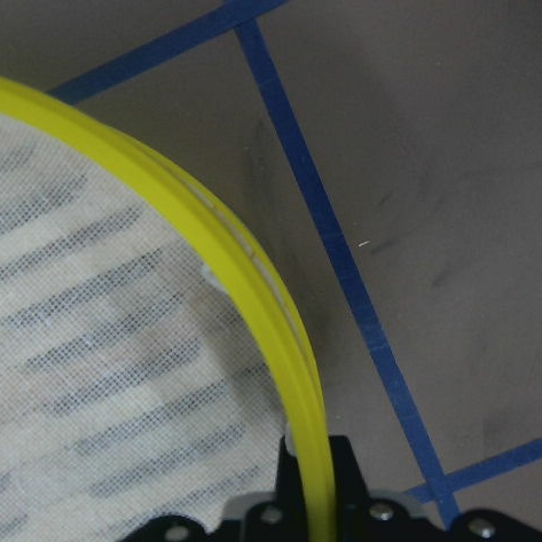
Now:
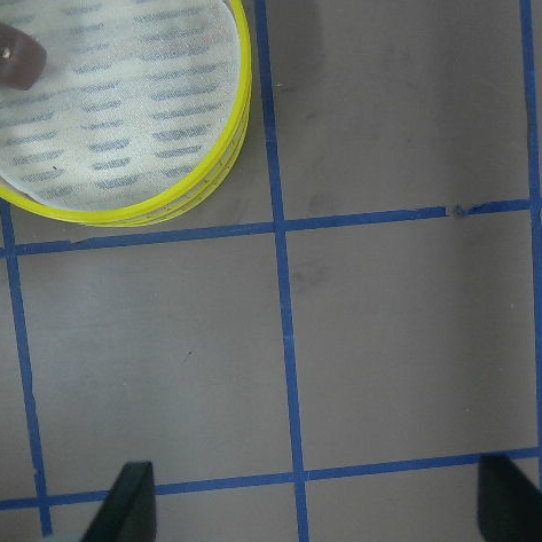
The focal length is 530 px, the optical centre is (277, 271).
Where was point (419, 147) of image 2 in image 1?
out of view
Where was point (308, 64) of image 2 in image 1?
[407, 186]
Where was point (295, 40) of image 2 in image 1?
[367, 151]
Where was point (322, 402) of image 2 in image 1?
out of view
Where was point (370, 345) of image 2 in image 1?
out of view
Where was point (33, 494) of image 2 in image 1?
out of view
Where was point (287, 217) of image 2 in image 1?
[447, 467]
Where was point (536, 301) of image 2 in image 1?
out of view
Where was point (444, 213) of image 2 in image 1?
out of view
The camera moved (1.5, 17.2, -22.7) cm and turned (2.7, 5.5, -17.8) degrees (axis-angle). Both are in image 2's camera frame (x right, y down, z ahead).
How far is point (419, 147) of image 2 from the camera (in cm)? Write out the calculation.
In image 1: out of view, so can't triangulate
Estimated depth: about 47.8 cm
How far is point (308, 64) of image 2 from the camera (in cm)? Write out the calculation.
In image 1: (407, 186)
Lens distortion: small
Corrected for the turn = (407, 186) rotated by (-2.7, -5.5, 17.8) degrees = (370, 247)
Disparity in y = 247 - 64 = 183 px
Pixels from centre = 247 - 271 = -24 px
Depth = (focal length * move down - pixels from centre * move ahead) / disparity = (530 * 17.2 - (-24) * (-22.7)) / 183 = (9116 - 544.8) / 183 = 8571.2 / 183 = 46.8 cm
